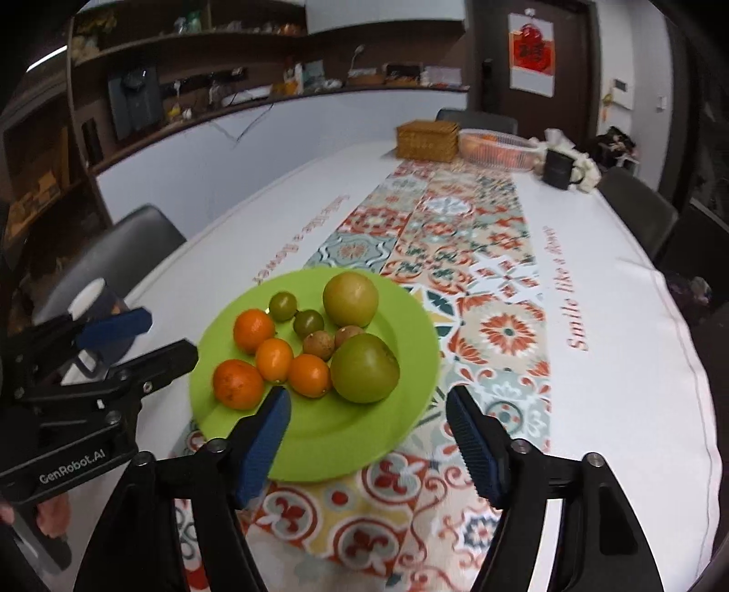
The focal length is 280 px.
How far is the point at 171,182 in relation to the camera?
748 millimetres

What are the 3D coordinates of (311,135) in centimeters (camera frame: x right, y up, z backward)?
(-33.8, 106.2, -140.9)

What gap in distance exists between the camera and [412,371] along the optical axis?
0.680 ft

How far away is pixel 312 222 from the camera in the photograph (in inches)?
17.15

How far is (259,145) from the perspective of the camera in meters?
1.082

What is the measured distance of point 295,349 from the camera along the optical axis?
24.5 cm

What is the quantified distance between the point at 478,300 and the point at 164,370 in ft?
0.910

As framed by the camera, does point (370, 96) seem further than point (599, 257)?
Yes

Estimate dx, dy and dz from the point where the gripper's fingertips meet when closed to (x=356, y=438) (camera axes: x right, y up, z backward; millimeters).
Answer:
(-9, -46, -45)

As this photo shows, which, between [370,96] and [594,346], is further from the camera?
[370,96]

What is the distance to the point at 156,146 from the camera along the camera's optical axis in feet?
2.051

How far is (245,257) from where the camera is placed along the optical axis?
0.379 metres

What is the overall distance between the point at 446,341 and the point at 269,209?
1.425 ft

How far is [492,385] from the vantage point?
8.25 inches

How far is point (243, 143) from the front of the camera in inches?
39.04

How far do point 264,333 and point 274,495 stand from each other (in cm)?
13.1

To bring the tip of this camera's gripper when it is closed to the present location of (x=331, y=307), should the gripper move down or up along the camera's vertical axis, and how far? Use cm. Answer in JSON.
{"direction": "up", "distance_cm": 4.2}

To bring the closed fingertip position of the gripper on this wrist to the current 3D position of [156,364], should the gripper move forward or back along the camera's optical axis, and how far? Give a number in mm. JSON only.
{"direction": "back", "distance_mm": 25}

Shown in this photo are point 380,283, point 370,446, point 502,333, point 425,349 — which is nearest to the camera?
point 370,446

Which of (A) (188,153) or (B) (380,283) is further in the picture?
(A) (188,153)

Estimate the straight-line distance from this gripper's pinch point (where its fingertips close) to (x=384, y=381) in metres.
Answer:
0.053

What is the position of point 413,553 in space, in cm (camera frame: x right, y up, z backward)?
(2.8, -15.0, -12.6)

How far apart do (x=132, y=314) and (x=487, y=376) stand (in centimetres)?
27.1

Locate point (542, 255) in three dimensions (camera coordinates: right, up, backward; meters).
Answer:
(0.246, 0.083, -0.336)

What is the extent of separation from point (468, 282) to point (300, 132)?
4.868ft

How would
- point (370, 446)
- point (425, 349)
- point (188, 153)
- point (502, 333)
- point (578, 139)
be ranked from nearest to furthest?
point (370, 446)
point (425, 349)
point (502, 333)
point (188, 153)
point (578, 139)

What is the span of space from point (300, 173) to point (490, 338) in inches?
25.66
